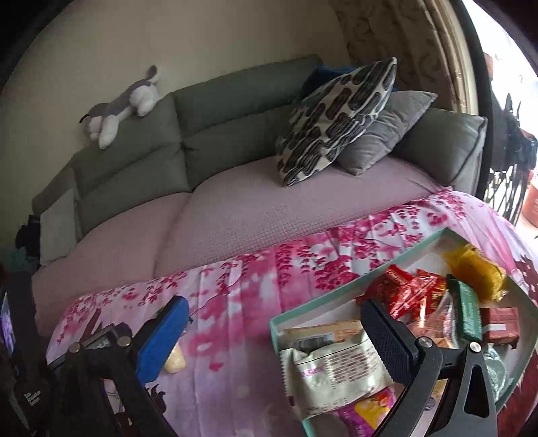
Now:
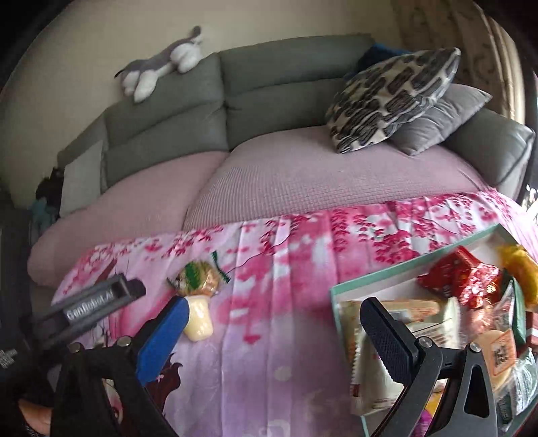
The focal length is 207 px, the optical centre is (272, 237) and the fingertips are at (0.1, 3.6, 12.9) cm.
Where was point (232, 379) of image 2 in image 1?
[204, 400]
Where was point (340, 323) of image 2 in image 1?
[278, 349]
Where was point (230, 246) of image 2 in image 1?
[193, 291]
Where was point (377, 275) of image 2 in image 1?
[310, 304]
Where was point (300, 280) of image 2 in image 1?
[250, 315]
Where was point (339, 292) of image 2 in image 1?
[278, 323]
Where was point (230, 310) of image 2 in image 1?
[197, 345]
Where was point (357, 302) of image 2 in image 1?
[294, 329]
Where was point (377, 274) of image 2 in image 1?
[310, 303]
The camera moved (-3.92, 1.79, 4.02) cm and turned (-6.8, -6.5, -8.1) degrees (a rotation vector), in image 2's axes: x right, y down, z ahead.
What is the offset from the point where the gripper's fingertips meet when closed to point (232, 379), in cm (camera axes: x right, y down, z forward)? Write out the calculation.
Same point in image 1: (204, 400)
Lens distortion: too large to triangulate
Depth: about 14.4 cm
Right of the camera: about -3.5 cm
Down from the camera: about 12.2 cm
Offset = (right, down, depth) - fingertips = (-3.5, 12.2, 14.4) - (0.1, 3.6, 12.9) = (-3.6, 8.6, 1.5) cm
Between the fingers? no
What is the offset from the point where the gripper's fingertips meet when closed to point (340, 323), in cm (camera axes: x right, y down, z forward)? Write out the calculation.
Same point in image 1: (278, 349)
Lens distortion: too large to triangulate
Depth: about 14.0 cm
Right of the camera: about 5.1 cm
Down from the camera: about 6.5 cm
Offset = (right, down, depth) - fingertips = (5.1, 6.5, 14.0) - (0.1, 3.6, 12.9) = (5.0, 2.9, 1.1) cm
Between the fingers? no
